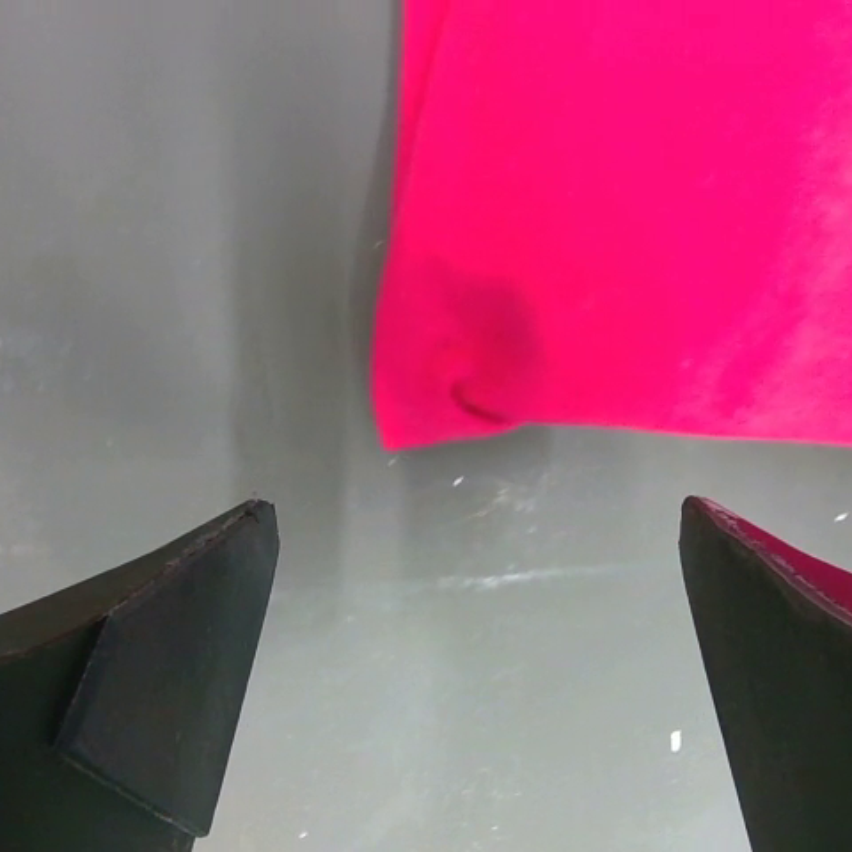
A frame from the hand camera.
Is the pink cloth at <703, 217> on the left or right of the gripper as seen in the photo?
right
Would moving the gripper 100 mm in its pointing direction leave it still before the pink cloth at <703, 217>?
no
